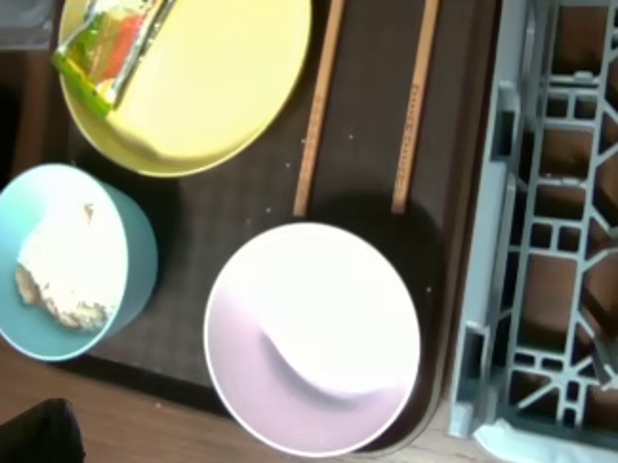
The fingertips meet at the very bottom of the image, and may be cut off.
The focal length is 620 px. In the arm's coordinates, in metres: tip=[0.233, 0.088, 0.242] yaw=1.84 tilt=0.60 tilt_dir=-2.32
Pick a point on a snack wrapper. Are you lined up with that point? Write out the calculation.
Snack wrapper: at (132, 14)
Where the gripper would land if lowered vertically: (483, 340)
Gap right in the image ~ -0.232 m
Gap up in the image ~ 0.193 m
Image right, in the arm's axes = (cos(yaw), sin(yaw)) = (cos(1.84), sin(1.84)) = (-0.266, 0.964)
Image up, in the arm's axes = (-sin(yaw), cos(yaw)) = (-0.964, -0.266)
Move = gap right * image right + gap up * image up = -0.232 * (-0.266, 0.964) + 0.193 * (-0.964, -0.266) = (-0.124, -0.275) m
Target = tip + move = (0.233, 0.088) + (-0.124, -0.275) = (0.109, -0.187) m
Distance to move = sqrt((-0.124)**2 + (-0.275)**2) = 0.302 m
Lined up (within 0.02 m)? 0.302 >= 0.02, so no
